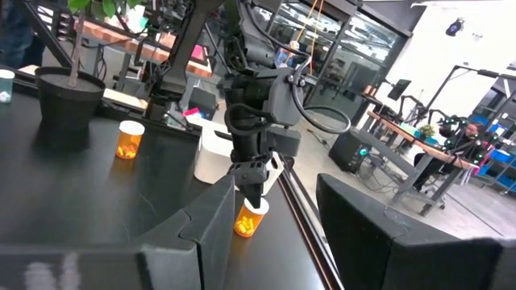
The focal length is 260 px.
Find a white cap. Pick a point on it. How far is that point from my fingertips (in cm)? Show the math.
Where the fingertips would meet: pixel (281, 189), depth ≈ 10.9 cm
White cap: pixel (131, 127), depth ≈ 52.8 cm
Ahead = object depth − fingertip depth = 52.8 − 10.9 = 41.9 cm
Right of the fingertips ≈ -26.0 cm
Down from the fingertips ≈ -5.2 cm
Straight-line distance = √(ahead² + right² + down²) = √(41.9² + (-26.0)² + (-5.2)²) = 49.6 cm
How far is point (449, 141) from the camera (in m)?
3.06
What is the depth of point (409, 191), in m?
3.20
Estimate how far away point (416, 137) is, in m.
3.15
